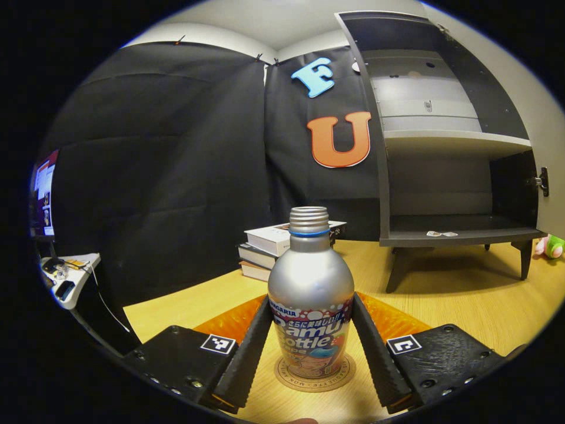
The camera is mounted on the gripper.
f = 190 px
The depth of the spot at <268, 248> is 41.1 cm.
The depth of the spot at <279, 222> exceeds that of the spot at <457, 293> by 73.6 cm.
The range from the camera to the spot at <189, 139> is 71.9 cm.
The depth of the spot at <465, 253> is 36.5 cm.
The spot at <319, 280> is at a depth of 9.7 cm.
